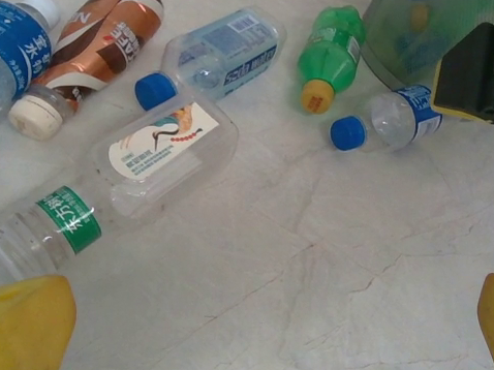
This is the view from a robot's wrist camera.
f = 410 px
1. closer to the fingertips — the green bottle located at [330, 58] or the white cap located at [35, 118]?
The white cap.
2. Which side of the brown-labelled bottle located at [102, 39] are the jaws on in the picture, left or right?
Right.
3. is the white cap located at [35, 118] down or up from the brown-labelled bottle located at [102, 39] in the frame
Down.
4. Does a forward move of 20 centimeters take the gripper's fingertips past the brown-labelled bottle located at [102, 39]?
No.
